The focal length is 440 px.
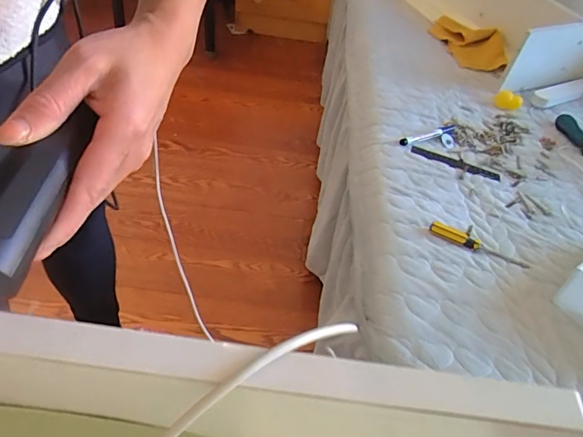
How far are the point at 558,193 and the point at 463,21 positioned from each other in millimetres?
627

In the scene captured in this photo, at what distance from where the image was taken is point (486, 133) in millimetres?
873

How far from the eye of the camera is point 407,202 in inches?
27.07

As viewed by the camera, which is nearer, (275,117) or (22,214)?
(22,214)

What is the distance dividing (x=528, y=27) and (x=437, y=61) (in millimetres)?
205

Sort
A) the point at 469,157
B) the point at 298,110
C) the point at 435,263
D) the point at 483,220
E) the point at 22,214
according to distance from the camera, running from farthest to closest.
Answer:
the point at 298,110, the point at 469,157, the point at 483,220, the point at 435,263, the point at 22,214

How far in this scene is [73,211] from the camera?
0.749 feet

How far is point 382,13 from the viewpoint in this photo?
1205mm

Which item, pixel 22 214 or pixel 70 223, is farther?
pixel 70 223

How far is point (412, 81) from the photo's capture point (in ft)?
3.23

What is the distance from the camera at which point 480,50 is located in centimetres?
108.4

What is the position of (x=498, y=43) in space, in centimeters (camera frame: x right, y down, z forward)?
(49.4, -42.0, 106.4)

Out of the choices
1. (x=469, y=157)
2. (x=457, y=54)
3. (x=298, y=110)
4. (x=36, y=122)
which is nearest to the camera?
(x=36, y=122)

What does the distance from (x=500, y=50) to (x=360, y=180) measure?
59.3cm

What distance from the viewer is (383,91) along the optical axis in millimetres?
914

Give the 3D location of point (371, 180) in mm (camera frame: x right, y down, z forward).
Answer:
(131, -62, 722)

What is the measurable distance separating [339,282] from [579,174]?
0.49 metres

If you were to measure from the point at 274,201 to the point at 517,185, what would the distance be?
0.69 meters

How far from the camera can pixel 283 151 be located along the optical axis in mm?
1393

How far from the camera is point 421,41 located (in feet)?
3.70

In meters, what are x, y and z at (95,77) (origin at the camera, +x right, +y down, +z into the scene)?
(-0.105, -0.076, 0.236)

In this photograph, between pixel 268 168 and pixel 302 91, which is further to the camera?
pixel 302 91

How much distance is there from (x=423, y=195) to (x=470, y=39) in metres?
0.63
